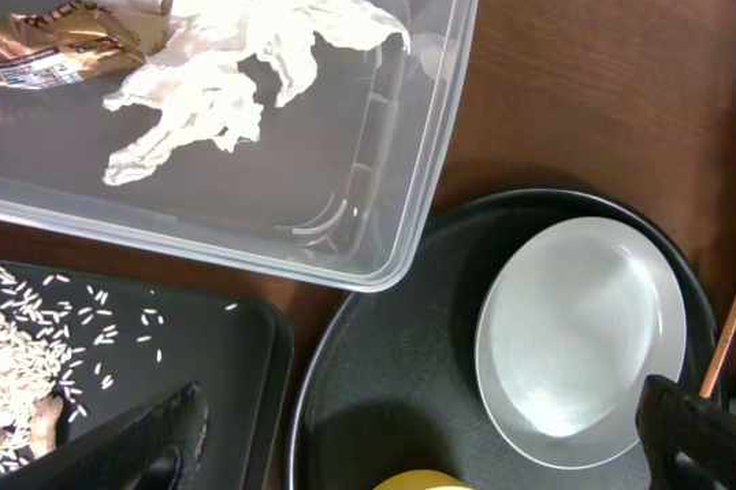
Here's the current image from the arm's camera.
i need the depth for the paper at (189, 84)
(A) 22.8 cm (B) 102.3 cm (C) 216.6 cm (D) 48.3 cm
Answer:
(A) 22.8 cm
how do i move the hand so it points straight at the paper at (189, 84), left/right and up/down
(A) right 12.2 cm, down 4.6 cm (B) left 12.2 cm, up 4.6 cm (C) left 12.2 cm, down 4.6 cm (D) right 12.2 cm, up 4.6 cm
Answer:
(B) left 12.2 cm, up 4.6 cm
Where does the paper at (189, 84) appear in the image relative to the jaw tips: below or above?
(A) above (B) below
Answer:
(A) above
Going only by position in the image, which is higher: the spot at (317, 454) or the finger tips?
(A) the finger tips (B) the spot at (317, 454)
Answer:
(A) the finger tips
